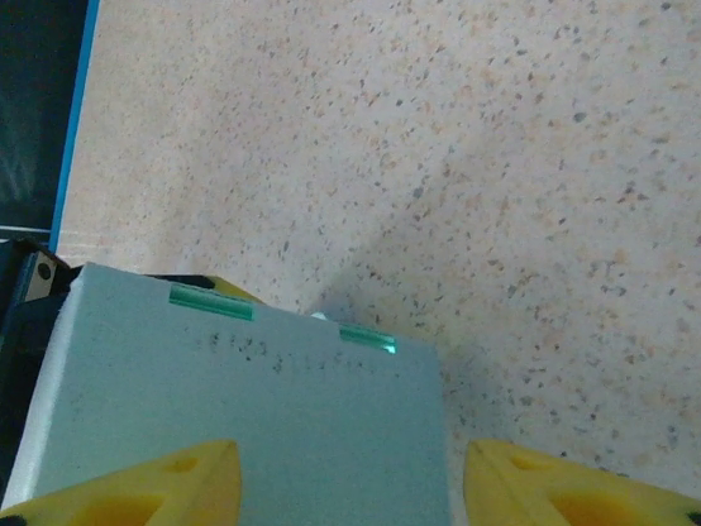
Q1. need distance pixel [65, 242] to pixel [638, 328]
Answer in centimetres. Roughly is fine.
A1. 58 cm.

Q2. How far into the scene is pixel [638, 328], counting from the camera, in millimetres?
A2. 137 mm.

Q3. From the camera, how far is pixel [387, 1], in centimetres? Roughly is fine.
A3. 21 cm.

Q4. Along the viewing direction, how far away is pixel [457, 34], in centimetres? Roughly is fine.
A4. 18 cm.

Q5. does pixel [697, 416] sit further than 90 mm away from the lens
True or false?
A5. True.

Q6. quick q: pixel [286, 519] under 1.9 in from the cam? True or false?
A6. False.

